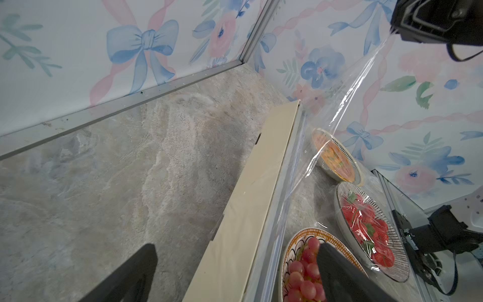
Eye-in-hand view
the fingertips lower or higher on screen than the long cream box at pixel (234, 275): Higher.
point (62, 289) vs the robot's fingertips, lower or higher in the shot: Lower.
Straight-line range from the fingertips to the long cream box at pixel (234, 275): 71mm.
